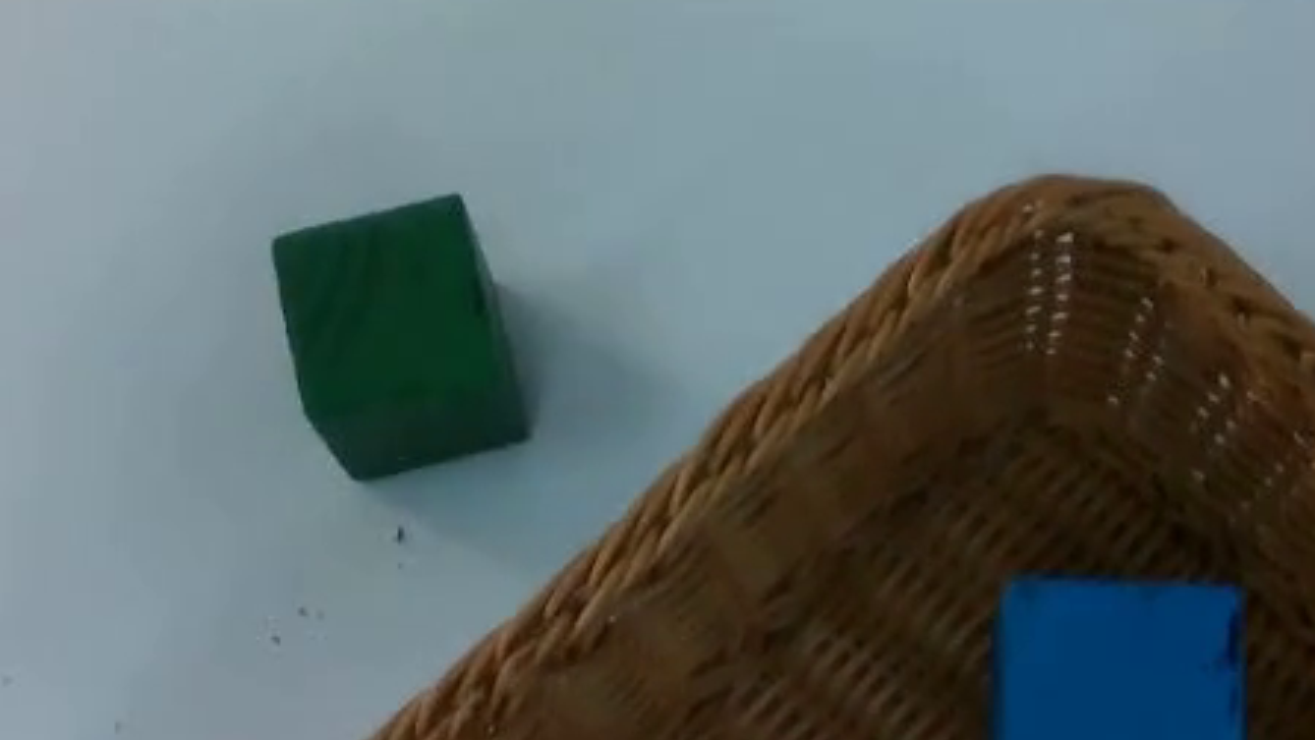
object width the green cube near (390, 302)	5 cm.
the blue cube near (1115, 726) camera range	38 cm.
